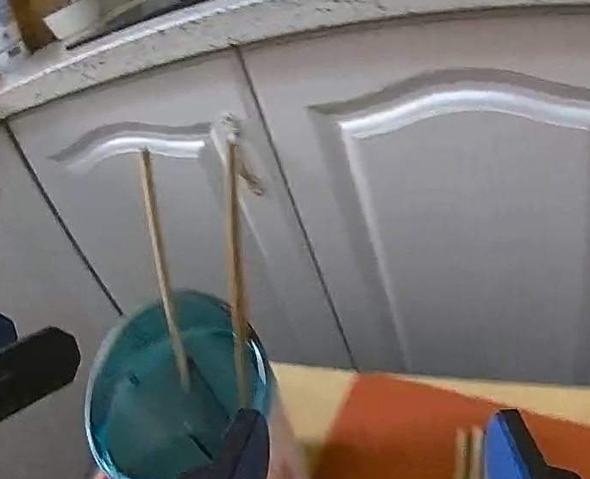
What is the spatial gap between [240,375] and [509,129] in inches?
13.69

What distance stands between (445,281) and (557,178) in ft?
0.672

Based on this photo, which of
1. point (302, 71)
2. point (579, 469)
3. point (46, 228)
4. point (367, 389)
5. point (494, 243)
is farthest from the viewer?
point (46, 228)

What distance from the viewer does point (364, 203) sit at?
60.3 centimetres

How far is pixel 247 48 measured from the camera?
523 mm

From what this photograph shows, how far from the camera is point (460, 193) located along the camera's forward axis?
54.5 cm

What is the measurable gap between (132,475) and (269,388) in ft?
0.320

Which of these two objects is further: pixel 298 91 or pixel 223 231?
pixel 223 231

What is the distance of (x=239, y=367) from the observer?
11.82 inches

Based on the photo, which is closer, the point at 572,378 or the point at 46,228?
the point at 572,378

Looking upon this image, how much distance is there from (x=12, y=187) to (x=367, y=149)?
562 millimetres

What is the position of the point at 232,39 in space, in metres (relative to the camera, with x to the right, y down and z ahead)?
(-0.065, -0.197, 0.496)

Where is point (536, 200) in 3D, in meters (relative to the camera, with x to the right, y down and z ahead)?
(0.249, -0.044, 0.513)

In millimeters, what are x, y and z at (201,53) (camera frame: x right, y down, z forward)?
(-100, -192, 521)

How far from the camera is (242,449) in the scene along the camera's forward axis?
10.3 centimetres

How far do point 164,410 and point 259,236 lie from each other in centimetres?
39.4

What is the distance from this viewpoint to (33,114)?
27.45 inches

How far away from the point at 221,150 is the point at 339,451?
388 mm

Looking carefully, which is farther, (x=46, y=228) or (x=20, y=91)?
(x=46, y=228)

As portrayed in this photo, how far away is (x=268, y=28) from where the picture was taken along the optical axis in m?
0.475

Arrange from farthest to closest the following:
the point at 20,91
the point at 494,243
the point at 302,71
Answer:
the point at 20,91 > the point at 494,243 > the point at 302,71

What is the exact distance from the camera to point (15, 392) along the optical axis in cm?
12.8

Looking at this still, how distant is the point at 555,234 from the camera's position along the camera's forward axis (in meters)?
0.527
